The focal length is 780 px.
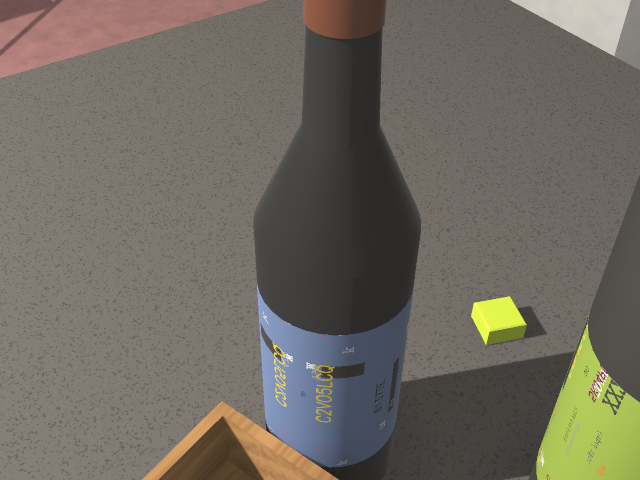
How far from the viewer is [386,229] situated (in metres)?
0.327

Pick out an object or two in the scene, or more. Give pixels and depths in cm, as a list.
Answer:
- bottle (337,256): 32.4 cm

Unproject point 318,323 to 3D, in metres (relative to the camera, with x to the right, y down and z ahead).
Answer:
(-0.001, 0.037, 0.348)

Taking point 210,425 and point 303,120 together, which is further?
point 210,425

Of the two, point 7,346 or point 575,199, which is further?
point 575,199

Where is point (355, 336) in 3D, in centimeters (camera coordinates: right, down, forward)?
(1.6, 4.4, 35.4)

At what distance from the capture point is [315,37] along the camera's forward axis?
284 millimetres

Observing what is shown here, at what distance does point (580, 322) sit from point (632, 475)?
22.2 cm

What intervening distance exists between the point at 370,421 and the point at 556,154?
1.285 feet

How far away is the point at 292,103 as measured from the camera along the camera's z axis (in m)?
0.762

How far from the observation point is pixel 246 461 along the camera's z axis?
454 millimetres

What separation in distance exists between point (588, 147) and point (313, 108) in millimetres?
481

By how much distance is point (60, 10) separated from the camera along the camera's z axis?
91.40 inches

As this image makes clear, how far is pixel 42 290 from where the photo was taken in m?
0.576

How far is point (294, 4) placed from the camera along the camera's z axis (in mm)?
916

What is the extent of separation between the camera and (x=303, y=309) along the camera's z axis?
1.132 feet

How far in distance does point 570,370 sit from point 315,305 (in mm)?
131

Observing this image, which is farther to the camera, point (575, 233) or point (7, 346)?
point (575, 233)
